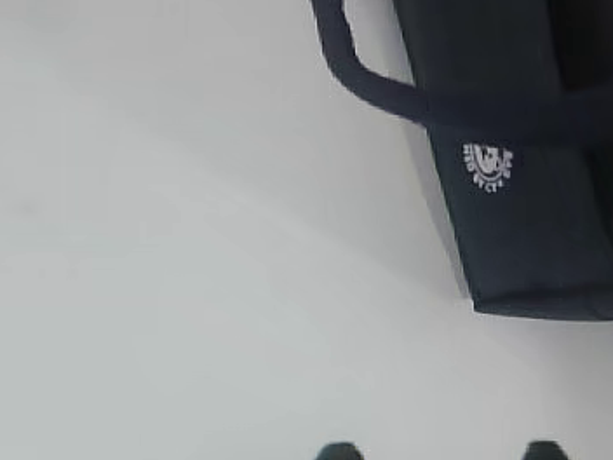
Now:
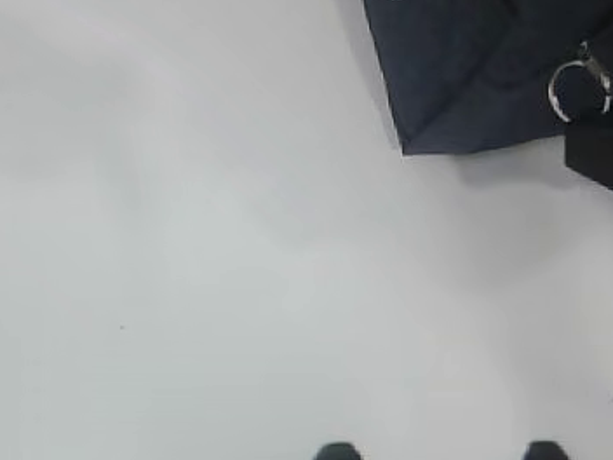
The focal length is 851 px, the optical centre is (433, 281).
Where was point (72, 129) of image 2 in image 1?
[80, 290]
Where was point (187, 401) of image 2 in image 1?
out of view
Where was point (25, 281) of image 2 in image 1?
[33, 452]
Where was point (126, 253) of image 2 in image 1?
[136, 421]
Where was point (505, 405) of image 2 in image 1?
out of view
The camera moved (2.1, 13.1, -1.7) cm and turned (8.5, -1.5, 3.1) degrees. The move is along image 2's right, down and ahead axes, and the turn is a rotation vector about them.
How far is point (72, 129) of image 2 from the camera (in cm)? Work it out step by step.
Match in image 1: (80, 290)
Lens distortion: small
Without the rotation = (80, 290) rotated by (-8.5, 1.5, -3.1) degrees = (105, 435)
Parallax in y = 435 - 129 = 306 px
Pixels from centre = 435 - 281 = 154 px
Depth = (focal length * move down - pixels from centre * move ahead) / parallax = (851 * 13.1 - 154 * (-1.7)) / 306 = (11148.1 - (-261.8)) / 306 = 11409.9 / 306 = 37.3 cm
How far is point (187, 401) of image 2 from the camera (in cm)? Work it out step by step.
Match in image 1: out of view, so can't triangulate
Estimated depth ≈ 36.4 cm
